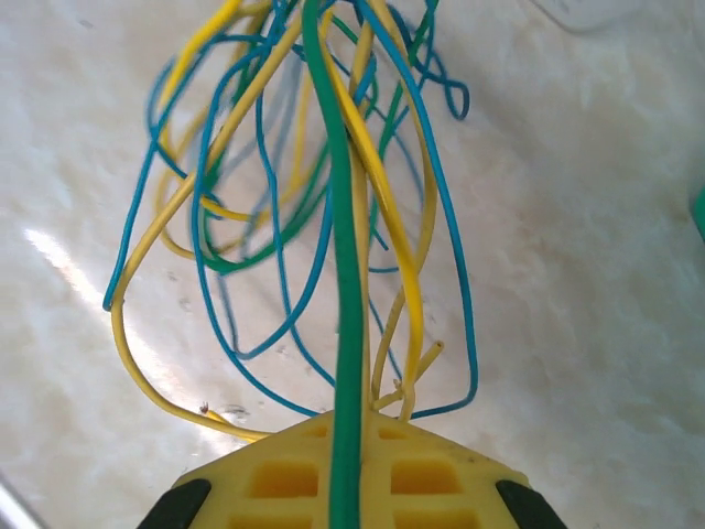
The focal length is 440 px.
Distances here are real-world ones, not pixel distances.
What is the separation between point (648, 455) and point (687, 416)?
0.03 m

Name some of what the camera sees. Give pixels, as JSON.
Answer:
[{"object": "green strand", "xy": [344, 331]}]

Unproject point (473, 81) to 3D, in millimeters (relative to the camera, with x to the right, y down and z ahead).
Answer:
(65, -102, 234)

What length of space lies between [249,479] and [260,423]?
16.5 cm

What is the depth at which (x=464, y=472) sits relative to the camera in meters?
0.07

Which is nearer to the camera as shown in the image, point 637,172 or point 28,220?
point 28,220

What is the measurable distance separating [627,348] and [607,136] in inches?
4.66

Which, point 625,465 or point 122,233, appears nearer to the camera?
point 122,233

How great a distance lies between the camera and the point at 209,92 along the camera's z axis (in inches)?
8.75

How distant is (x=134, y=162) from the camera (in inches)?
8.59

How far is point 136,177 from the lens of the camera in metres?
0.22

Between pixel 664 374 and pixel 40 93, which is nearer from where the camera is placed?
pixel 40 93

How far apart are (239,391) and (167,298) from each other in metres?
0.06

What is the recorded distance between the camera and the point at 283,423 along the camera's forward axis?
0.22 meters

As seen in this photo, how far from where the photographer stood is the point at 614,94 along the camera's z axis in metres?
0.24

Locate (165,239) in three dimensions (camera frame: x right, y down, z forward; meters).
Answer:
(-0.094, -0.015, 0.217)

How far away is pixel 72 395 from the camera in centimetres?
21.3

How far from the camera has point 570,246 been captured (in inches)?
9.28
